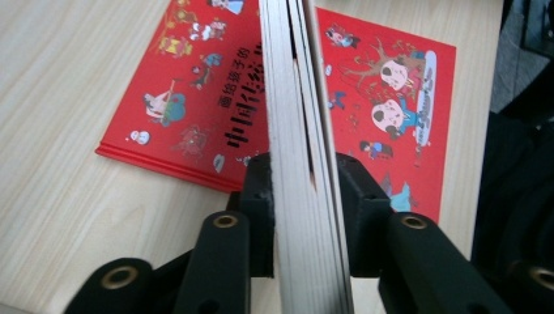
How far is the red book at pixel (366, 98) located from the surface at (438, 38)? No need to be exact.

10 cm

Could you estimate how far the red book at pixel (366, 98) is from the camera? No need to be exact.

22 cm

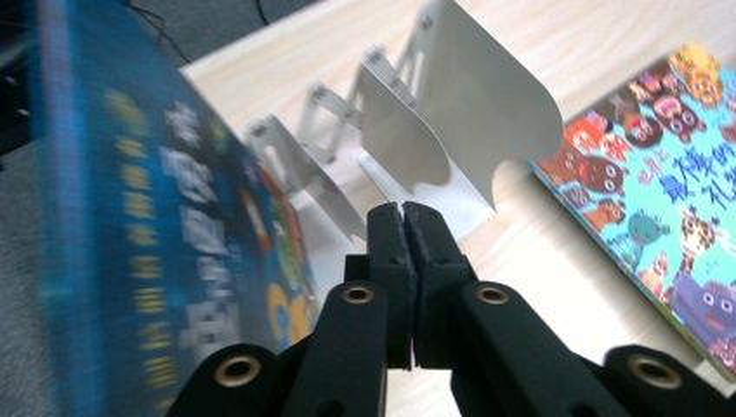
How far is the surface at (509, 205) located from the rack at pixel (469, 112)? No need to be exact.

12 cm

Could you estimate how far the rack at pixel (469, 112) is from the camera? No need to be exact.

33 cm

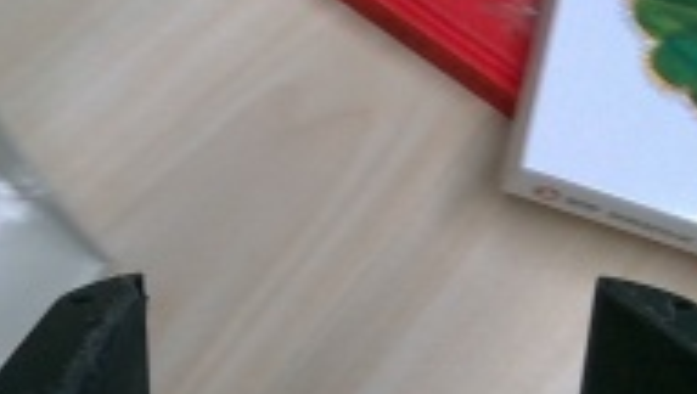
How far is the surface at (395, 344) located from the surface at (618, 300)? No need to be exact.

11 cm

Could you estimate how far the surface at (293, 96) is from the camera? No need to be exact.

23 cm

